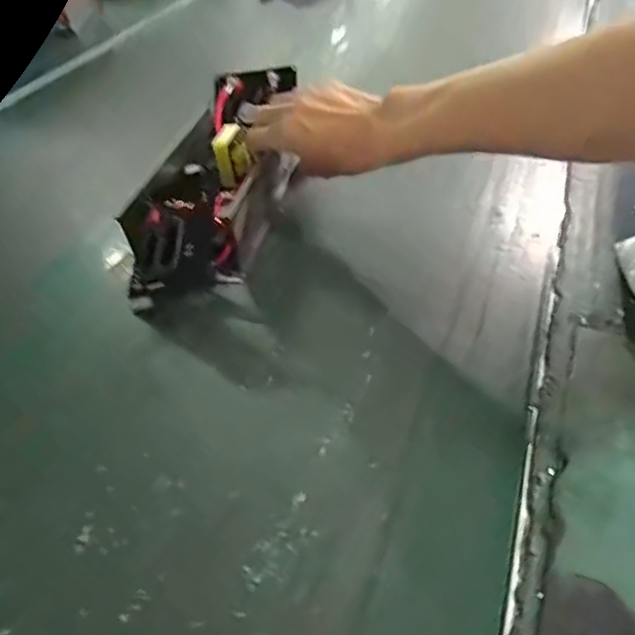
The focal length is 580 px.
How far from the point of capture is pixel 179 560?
298 mm

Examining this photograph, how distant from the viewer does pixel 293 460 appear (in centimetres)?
33.5

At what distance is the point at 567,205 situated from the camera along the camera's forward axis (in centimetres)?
47.6

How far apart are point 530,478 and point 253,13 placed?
111.5cm

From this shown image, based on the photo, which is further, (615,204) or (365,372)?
(615,204)

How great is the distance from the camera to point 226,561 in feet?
0.964

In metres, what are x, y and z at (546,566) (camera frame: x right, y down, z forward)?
(0.104, 0.114, 0.265)

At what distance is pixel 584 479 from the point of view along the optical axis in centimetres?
29.3

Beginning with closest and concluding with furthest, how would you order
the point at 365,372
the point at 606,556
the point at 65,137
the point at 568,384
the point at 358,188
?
the point at 606,556, the point at 568,384, the point at 365,372, the point at 358,188, the point at 65,137

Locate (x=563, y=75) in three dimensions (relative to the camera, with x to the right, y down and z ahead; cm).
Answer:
(12.7, -12.5, 30.0)

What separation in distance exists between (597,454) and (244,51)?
111.8cm

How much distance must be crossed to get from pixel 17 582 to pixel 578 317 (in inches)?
14.38

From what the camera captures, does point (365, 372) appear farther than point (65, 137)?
No

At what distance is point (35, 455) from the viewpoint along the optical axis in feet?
1.193

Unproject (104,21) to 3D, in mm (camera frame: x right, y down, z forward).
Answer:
(-437, -609, 1192)

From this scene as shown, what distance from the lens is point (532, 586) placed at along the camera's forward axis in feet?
0.855

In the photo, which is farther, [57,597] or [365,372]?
[365,372]

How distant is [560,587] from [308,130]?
349 mm

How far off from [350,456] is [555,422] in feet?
0.378

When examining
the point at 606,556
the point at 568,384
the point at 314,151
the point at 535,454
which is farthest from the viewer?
the point at 314,151

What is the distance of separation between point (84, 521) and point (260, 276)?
23.1 cm

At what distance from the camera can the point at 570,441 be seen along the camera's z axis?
1.017ft

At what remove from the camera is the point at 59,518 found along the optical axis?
0.329 m
